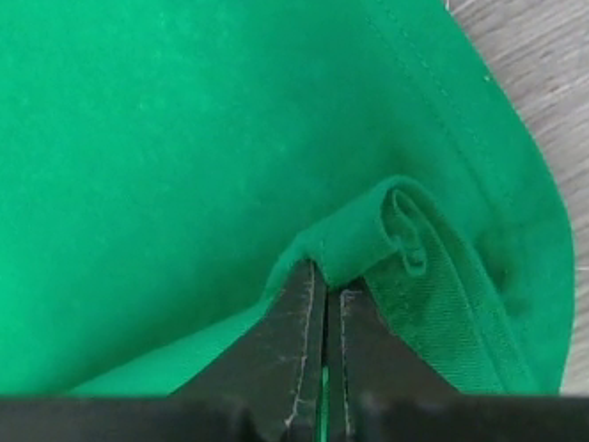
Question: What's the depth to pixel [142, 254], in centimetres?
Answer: 24.1 centimetres

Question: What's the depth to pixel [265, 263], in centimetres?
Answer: 22.8 centimetres

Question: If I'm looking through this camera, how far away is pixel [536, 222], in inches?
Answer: 7.5 inches

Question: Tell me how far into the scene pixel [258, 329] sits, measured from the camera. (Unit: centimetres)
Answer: 10.4 centimetres

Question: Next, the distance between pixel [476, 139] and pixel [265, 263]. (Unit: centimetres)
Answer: 7.9 centimetres

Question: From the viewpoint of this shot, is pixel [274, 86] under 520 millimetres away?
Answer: yes

